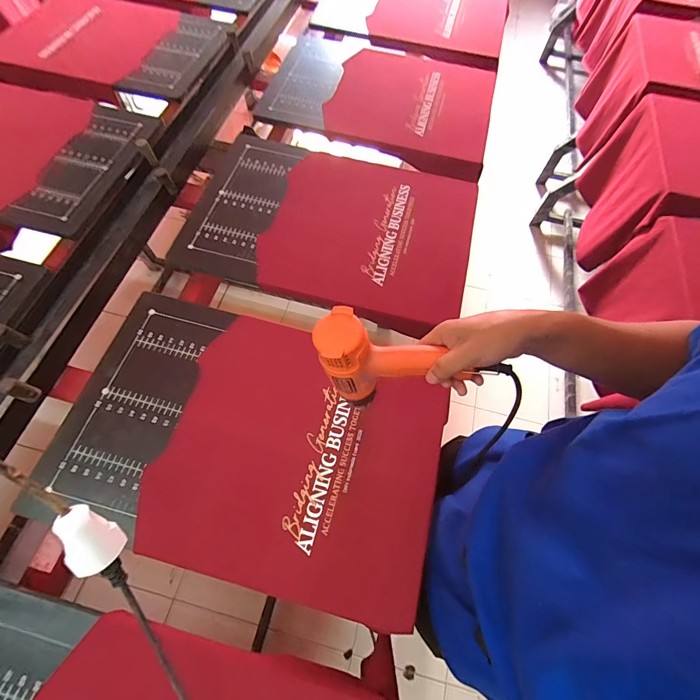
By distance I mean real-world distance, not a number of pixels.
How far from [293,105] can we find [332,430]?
0.883m

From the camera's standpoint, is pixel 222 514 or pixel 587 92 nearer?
pixel 222 514

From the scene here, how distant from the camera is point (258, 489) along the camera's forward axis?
1.777ft

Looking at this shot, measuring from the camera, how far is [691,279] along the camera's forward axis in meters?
0.798

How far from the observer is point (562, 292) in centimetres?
173.0

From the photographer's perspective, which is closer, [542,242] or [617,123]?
[617,123]

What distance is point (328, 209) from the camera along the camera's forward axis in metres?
0.814

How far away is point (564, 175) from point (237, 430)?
2428 millimetres

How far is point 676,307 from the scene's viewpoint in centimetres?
80.0

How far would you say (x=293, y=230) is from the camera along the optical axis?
789mm

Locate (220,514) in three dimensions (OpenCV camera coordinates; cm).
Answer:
(-19.2, 24.4, 52.3)

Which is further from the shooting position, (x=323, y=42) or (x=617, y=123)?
(x=617, y=123)

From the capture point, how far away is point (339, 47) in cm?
111.4

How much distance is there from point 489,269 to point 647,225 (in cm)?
97.3

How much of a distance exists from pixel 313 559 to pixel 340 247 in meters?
0.578

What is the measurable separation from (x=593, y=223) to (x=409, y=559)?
47.23 inches

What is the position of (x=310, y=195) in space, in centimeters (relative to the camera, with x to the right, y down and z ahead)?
(-9.2, -36.2, 82.4)

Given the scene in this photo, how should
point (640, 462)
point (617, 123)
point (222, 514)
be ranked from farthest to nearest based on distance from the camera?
point (617, 123)
point (222, 514)
point (640, 462)

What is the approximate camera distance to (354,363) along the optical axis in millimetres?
414

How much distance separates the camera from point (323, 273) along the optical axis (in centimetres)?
72.2

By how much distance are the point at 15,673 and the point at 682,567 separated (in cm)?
71.0

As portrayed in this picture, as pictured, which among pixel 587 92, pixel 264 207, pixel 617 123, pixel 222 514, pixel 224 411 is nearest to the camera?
pixel 222 514

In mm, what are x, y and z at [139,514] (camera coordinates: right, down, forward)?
(-310, 243, 519)
